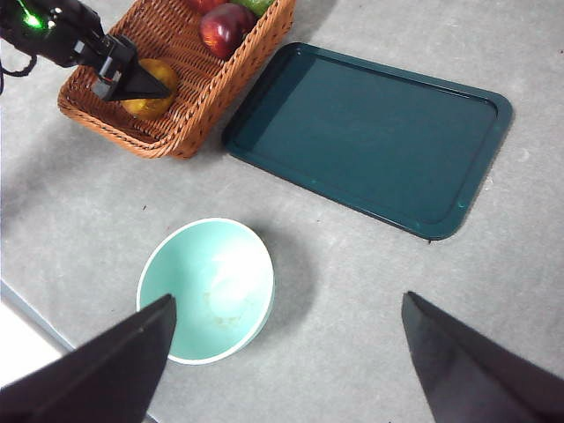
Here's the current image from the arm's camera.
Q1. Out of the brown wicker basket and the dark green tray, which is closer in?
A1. the dark green tray

